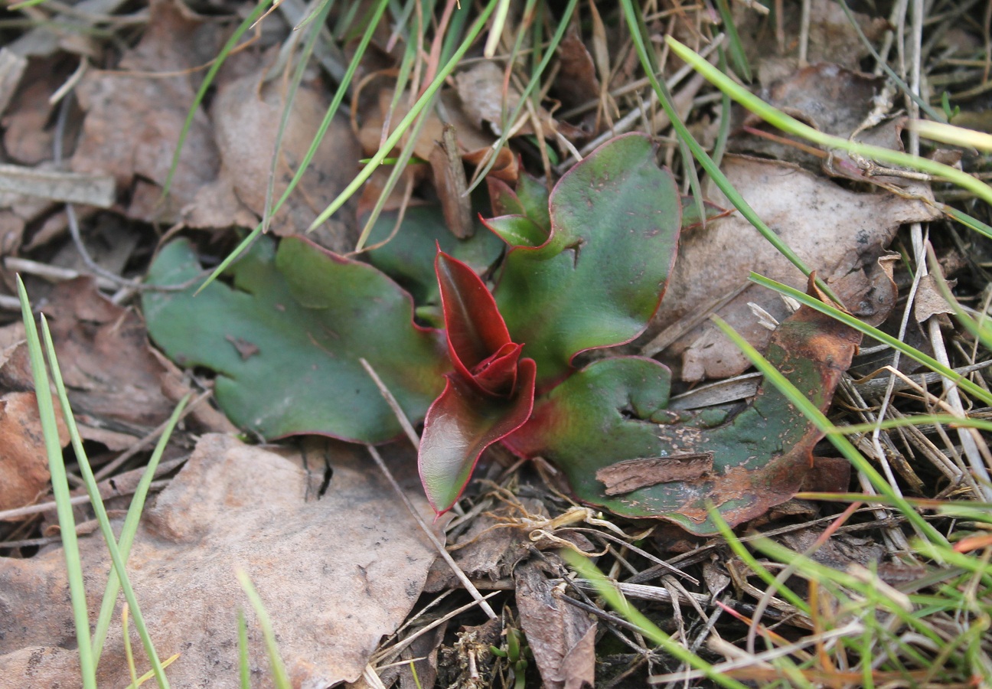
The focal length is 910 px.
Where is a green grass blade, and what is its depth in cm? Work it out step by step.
Position in the image: (131, 530)
Endpoints: (93, 655), (187, 395)
Size in pixels = sqrt((187 - 93)**2 + (655 - 395)**2) = 276 px
Actual size ~ 4.5 cm
Distance from the camera = focal length * actual size / size in pixels = 910 * 4.5 / 276 = 14.8 cm
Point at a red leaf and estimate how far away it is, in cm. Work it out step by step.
Position in the image: (468, 432)
Endpoints: (424, 488), (529, 358)
Size in pixels = sqrt((529 - 424)**2 + (488 - 358)**2) = 167 px
Actual size ~ 3.1 cm
Distance from the camera = focal length * actual size / size in pixels = 910 * 3.1 / 167 = 16.9 cm
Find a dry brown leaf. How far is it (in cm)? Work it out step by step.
Position in the image: (743, 251)
Endpoints: (650, 334), (921, 201)
Size in pixels = sqrt((921 - 650)**2 + (334 - 201)**2) = 302 px
Actual size ~ 6.1 cm
Distance from the camera = focal length * actual size / size in pixels = 910 * 6.1 / 302 = 18.4 cm
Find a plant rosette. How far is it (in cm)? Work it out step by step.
Position in the image: (506, 347)
Endpoints: (144, 298), (833, 387)
Size in pixels = sqrt((833 - 144)**2 + (387 - 298)**2) = 695 px
Actual size ~ 13.9 cm
Distance from the camera = focal length * actual size / size in pixels = 910 * 13.9 / 695 = 18.2 cm
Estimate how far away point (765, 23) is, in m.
0.204
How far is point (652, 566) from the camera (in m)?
0.164
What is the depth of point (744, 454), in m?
0.167
